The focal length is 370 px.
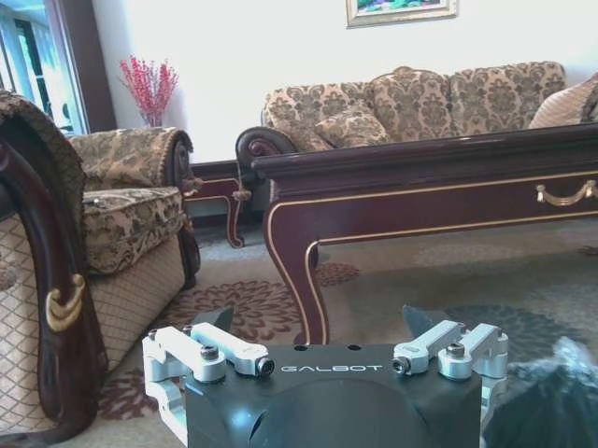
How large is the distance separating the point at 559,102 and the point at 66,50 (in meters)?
3.033

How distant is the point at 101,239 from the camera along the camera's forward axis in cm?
84.1

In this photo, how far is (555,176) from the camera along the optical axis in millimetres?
807

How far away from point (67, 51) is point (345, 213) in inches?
94.61

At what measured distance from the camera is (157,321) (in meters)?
1.240

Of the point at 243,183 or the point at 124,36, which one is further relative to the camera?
the point at 124,36

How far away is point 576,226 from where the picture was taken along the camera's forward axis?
1844mm

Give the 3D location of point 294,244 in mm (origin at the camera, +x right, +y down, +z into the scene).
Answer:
(-13, 33, 838)

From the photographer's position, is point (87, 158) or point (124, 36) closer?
point (87, 158)

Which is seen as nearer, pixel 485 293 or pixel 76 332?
pixel 76 332

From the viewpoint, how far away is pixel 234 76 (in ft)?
8.943

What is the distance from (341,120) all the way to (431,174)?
5.275 feet

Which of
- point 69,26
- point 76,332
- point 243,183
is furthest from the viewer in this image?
point 69,26

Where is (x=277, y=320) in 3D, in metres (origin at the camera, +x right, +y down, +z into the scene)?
(-0.075, 0.290, 1.169)

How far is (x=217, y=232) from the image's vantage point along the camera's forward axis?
8.611 feet

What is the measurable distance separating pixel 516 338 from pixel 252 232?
1794mm

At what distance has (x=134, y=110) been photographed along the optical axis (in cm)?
276.9

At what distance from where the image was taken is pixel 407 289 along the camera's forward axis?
4.285 feet

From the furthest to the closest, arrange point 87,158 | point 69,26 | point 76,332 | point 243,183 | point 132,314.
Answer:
point 69,26, point 243,183, point 87,158, point 132,314, point 76,332

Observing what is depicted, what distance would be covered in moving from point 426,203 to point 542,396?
1.583 feet

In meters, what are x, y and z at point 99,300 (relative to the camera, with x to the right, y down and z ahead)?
(-0.470, 0.165, 0.856)

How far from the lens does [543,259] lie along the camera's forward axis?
1454 mm

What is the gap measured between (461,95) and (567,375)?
2.459 metres
